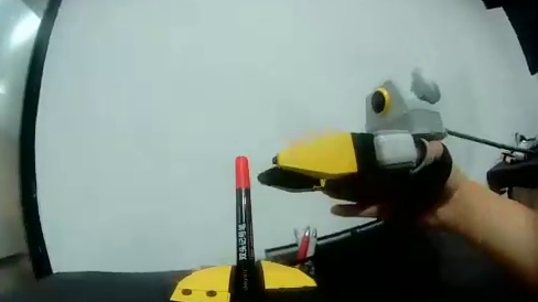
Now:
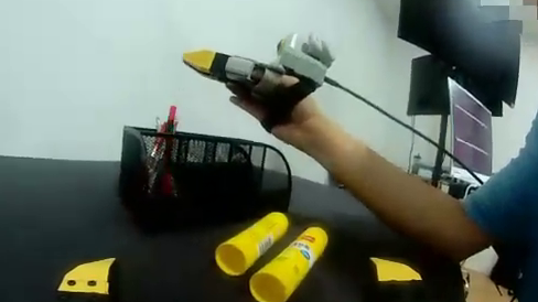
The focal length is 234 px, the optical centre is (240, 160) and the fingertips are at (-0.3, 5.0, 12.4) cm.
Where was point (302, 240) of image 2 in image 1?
out of view
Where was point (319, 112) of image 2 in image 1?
[462, 178]
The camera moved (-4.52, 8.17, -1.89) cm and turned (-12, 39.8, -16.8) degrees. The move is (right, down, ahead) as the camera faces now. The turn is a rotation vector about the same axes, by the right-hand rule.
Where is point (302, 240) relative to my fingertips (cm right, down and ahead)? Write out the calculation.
Same point in image 1: out of view, so can't triangulate
Depth by eye ≈ 19.5 cm
Right of the camera ≈ 5.5 cm
Down from the camera ≈ 7.2 cm
From the fingertips = (right, down, depth) - fingertips = (5.5, 7.2, 19.5) - (-0.3, 5.0, 12.4) = (5.8, 2.2, 7.1) cm
Between the fingers? no
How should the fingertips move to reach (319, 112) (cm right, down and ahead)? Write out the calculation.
Same point in image 1: (462, 178)
Lens distortion: too large to triangulate
Depth by eye ≈ 27.6 cm
Right of the camera ≈ 9.8 cm
Down from the camera ≈ -5.9 cm
From the fingertips = (right, down, depth) - fingertips = (9.8, -5.9, 27.6) - (-0.3, 5.0, 12.4) = (10.1, -10.9, 15.2) cm
Between the fingers? no
